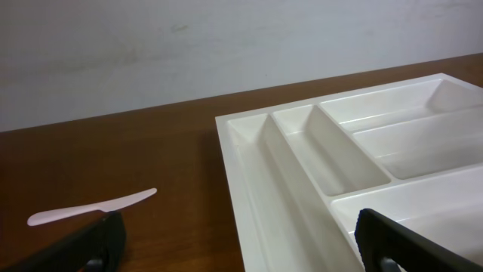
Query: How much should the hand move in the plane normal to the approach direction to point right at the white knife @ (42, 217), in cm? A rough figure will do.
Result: 28 centimeters to the left, then 18 centimeters down
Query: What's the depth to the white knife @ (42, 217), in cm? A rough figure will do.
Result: 34 centimeters
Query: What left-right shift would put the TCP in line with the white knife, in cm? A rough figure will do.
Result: 28 centimeters to the left
